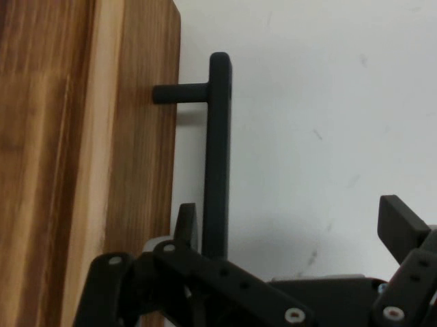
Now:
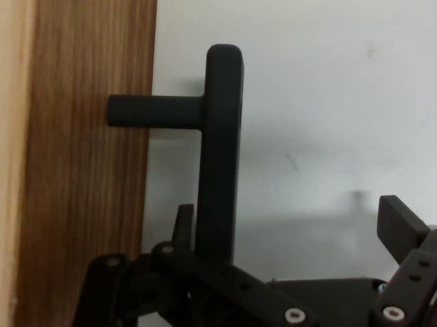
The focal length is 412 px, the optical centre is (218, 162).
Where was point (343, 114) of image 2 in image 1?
[350, 101]
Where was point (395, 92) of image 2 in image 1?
[383, 84]
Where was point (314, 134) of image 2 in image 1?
[331, 115]
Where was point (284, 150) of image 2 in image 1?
[311, 127]
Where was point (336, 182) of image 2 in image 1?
[349, 145]
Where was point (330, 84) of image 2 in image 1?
[339, 82]
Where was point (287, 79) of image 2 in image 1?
[310, 81]
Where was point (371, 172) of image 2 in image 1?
[372, 136]
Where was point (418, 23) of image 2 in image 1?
[395, 40]
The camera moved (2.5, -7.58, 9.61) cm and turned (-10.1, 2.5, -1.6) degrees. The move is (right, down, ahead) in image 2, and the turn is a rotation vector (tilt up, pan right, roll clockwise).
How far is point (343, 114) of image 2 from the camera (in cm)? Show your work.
In image 1: (350, 101)
Lens distortion: small
Corrected for the turn = (350, 101) rotated by (10.1, -2.5, 1.6) degrees = (338, 29)
Shift in y = 29 - 114 = -85 px
Pixels from centre = 29 - 162 = -133 px
Depth = (focal length * move down - pixels from centre * move ahead) / shift = (412 * (-7.58) - (-133) * 9.61) / (-85) = (-3122.96 - (-1278.13)) / (-85) = -1844.83 / (-85) = 21.7 cm
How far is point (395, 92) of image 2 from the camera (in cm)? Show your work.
In image 1: (383, 84)
Lens distortion: small
Corrected for the turn = (383, 84) rotated by (10.1, -2.5, 1.6) degrees = (373, 12)
Shift in y = 12 - 92 = -80 px
Pixels from centre = 12 - 162 = -150 px
Depth = (focal length * move down - pixels from centre * move ahead) / shift = (412 * (-7.58) - (-150) * 9.61) / (-80) = (-3122.96 - (-1441.5)) / (-80) = -1681.46 / (-80) = 21.0 cm
